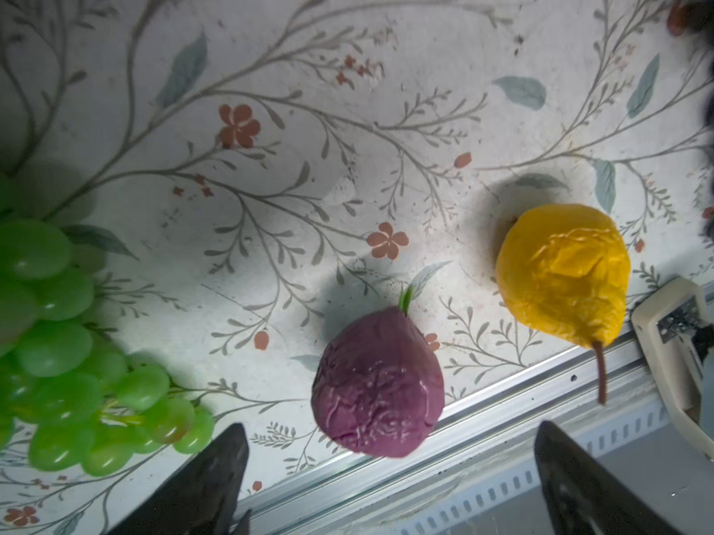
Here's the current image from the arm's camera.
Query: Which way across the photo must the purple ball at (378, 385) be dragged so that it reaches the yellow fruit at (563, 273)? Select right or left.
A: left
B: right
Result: B
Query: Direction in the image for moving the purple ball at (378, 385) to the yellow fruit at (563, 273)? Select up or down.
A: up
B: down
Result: A
